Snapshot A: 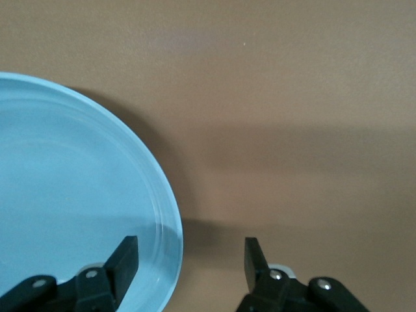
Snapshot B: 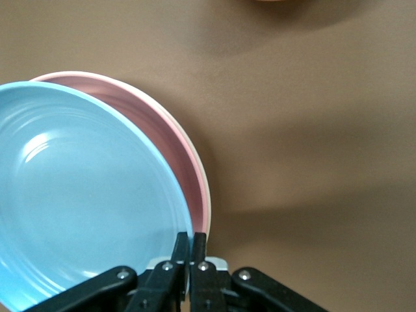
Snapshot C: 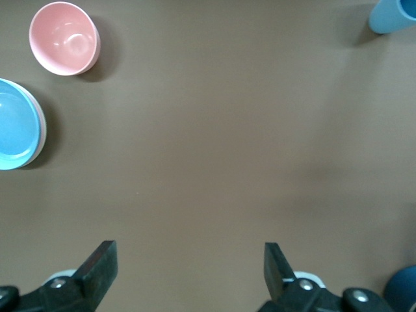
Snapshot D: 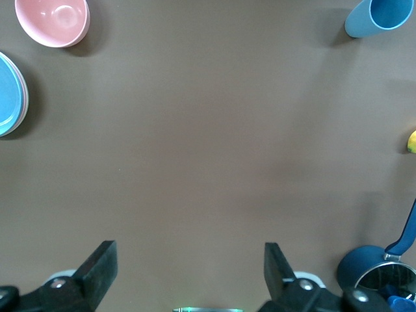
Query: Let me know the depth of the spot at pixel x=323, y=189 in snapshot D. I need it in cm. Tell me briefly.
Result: About 62.2 centimeters from the camera.
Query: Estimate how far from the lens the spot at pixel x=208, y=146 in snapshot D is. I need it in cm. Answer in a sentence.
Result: The spot at pixel x=208, y=146 in snapshot D sits about 59.4 centimeters away.
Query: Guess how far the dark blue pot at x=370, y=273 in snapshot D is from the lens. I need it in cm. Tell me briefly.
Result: Roughly 58.5 centimeters from the viewpoint.
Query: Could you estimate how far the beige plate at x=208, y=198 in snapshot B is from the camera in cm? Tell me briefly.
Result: Roughly 17.8 centimeters.
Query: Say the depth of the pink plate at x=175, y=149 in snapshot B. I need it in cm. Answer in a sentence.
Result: The depth is 18.0 centimeters.
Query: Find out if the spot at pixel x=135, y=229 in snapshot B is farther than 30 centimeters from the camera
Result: no
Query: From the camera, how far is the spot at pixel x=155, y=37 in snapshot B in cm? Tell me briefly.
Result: About 19.5 centimeters from the camera.
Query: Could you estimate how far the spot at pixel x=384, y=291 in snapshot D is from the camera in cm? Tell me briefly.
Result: Estimated at 59.5 centimeters.
